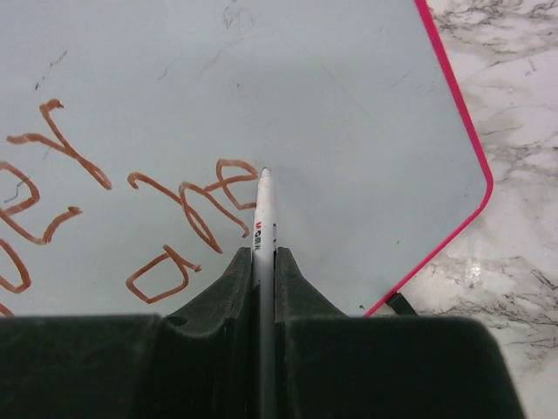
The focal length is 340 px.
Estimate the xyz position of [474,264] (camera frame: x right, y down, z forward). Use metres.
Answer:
(0.165, 0.046, 0.290)

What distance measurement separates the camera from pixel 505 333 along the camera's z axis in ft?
0.91

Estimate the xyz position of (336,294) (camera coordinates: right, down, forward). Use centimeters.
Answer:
(4.2, 6.3, 26.0)

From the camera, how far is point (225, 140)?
177 millimetres

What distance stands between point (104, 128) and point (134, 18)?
4.9 centimetres

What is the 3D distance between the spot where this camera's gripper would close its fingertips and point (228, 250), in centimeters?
6.5

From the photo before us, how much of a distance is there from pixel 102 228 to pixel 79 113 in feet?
0.19

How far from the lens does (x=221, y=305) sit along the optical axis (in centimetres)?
8.5

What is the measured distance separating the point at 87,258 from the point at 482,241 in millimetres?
297

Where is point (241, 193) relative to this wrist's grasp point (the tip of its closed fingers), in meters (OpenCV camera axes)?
(-0.017, -0.030, 0.045)

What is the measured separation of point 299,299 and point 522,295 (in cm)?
27.4

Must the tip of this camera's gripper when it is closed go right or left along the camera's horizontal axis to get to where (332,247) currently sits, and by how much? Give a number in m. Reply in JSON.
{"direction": "right", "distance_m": 0.042}

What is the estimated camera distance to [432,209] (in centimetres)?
26.1

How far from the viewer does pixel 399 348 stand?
0.03 meters

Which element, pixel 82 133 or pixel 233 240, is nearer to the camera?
pixel 82 133

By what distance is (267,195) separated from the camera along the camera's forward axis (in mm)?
163

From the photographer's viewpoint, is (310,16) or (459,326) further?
(310,16)

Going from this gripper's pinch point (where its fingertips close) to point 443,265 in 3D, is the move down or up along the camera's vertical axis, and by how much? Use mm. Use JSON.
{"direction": "down", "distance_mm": 28}

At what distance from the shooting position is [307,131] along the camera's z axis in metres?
0.19

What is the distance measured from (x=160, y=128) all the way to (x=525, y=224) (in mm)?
296

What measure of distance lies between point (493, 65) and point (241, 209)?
284 mm

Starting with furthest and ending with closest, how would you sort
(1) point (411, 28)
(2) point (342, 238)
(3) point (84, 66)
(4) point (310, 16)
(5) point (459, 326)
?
(2) point (342, 238)
(1) point (411, 28)
(4) point (310, 16)
(3) point (84, 66)
(5) point (459, 326)

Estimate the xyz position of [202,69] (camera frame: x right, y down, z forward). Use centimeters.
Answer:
(-3.7, -6.6, 15.8)

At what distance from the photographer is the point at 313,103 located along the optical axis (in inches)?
7.32

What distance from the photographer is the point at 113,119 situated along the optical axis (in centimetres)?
15.4

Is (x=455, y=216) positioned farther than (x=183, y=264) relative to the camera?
Yes

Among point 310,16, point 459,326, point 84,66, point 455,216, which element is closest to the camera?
point 459,326
